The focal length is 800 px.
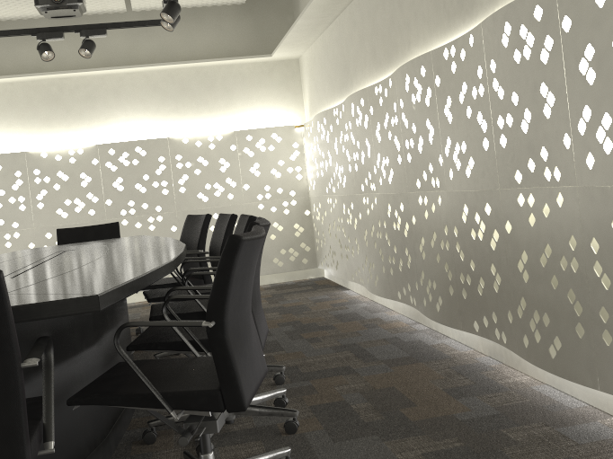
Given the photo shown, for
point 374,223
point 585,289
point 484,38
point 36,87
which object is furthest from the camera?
point 36,87

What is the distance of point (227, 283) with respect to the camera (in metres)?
2.00

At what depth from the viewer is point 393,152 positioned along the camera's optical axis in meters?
4.41

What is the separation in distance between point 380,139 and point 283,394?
1.99m

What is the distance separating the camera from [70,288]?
6.95 feet

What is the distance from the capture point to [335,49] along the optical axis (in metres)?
5.79

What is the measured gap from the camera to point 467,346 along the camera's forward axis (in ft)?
12.6

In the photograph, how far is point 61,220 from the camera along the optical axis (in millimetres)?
6802

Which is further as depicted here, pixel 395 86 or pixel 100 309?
pixel 395 86

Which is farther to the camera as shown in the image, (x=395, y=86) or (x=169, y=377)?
(x=395, y=86)

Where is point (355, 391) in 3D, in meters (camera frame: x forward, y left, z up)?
(3.28, -0.20, -0.66)

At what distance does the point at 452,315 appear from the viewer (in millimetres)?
3777

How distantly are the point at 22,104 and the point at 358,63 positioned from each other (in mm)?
3244

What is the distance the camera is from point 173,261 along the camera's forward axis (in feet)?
8.99

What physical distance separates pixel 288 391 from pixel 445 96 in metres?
1.46

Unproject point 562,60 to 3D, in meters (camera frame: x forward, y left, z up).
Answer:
(2.48, -0.81, 0.53)

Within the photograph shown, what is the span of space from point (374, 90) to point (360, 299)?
1.69 metres

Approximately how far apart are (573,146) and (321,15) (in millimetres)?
3341

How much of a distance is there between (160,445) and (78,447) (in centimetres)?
41

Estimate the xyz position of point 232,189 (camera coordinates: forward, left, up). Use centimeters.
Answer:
(705, 66, 35)

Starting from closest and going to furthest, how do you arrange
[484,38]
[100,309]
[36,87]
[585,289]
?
[100,309], [585,289], [484,38], [36,87]

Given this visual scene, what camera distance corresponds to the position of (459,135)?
11.1ft

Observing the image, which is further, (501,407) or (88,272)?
(501,407)
